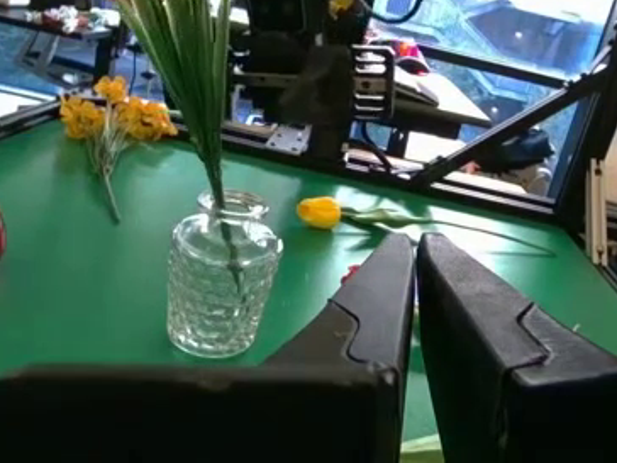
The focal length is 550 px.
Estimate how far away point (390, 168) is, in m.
0.79
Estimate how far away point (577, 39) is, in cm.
339.6
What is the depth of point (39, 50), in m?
3.05
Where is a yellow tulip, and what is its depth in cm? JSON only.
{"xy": [319, 209], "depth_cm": 58.8}
